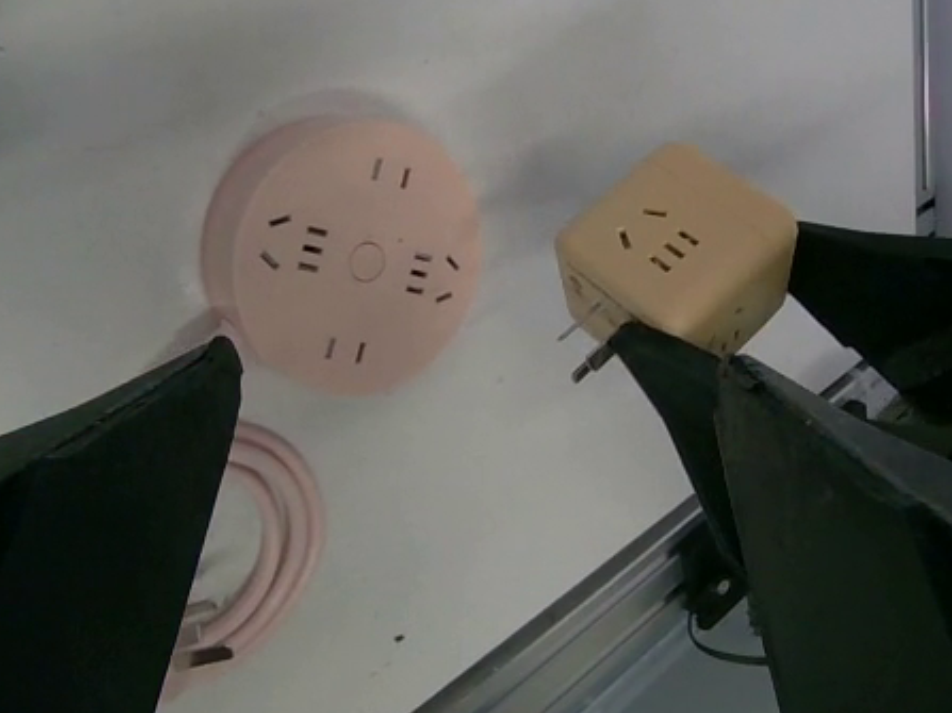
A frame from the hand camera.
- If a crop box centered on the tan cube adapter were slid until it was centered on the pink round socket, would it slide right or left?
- Left.
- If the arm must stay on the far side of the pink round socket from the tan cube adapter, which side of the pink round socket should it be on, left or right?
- Left.
